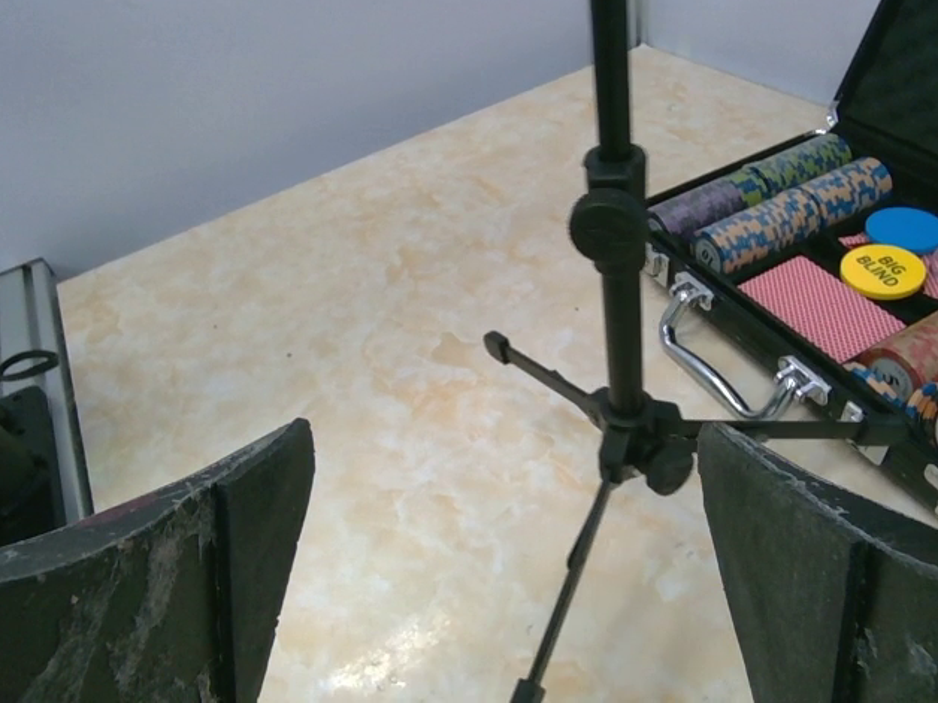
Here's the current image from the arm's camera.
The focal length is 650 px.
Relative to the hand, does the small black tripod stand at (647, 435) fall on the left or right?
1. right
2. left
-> 1
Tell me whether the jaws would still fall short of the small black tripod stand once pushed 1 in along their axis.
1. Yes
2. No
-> 1
